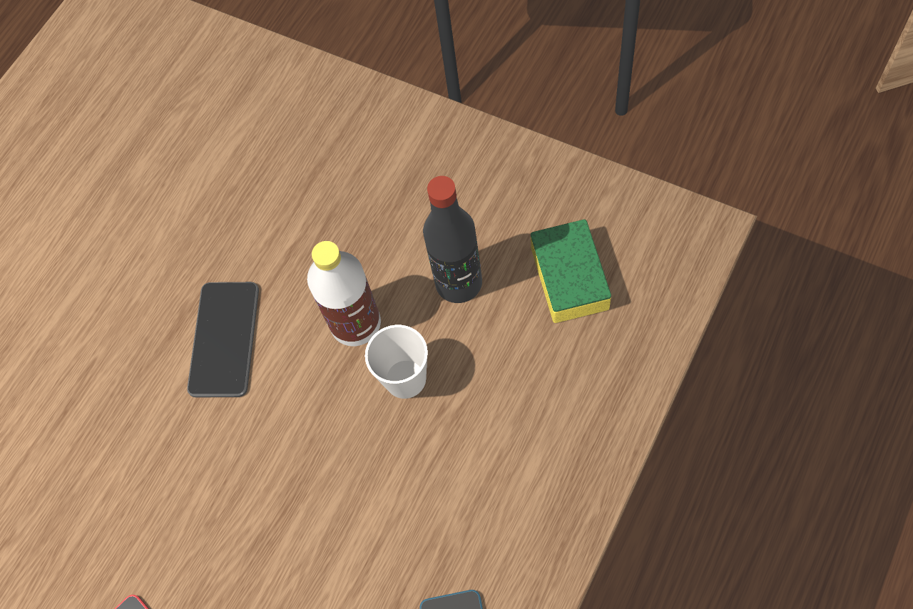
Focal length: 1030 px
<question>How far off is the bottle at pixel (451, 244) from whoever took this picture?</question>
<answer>1.16 metres, roughly.</answer>
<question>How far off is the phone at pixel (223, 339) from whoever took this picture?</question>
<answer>1.29 metres, roughly.</answer>
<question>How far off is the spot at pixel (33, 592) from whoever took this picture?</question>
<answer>1.19 metres, roughly.</answer>
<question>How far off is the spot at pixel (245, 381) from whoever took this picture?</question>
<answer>1.27 metres, roughly.</answer>
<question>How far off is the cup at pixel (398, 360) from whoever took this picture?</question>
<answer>1.26 metres, roughly.</answer>
